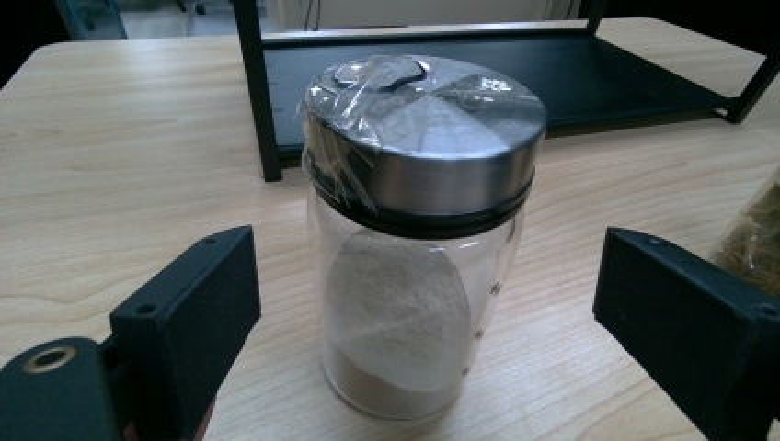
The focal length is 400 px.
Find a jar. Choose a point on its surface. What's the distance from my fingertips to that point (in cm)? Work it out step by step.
Where the fingertips would meet: at (424, 247), depth: about 11.4 cm
Jar: at (425, 124), depth: about 8.1 cm
Forward = object depth - fingertip depth = 8.1 - 11.4 = -3.3 cm
Right of the fingertips: about -0.2 cm
Down from the fingertips: about -2.7 cm
Straight-line distance = sqrt(forward^2 + right^2 + down^2) = sqrt((-3.3)^2 + (-0.2)^2 + (-2.7)^2) = 4.3 cm
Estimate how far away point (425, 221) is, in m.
0.081
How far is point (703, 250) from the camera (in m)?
0.218
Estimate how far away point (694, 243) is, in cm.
22.2
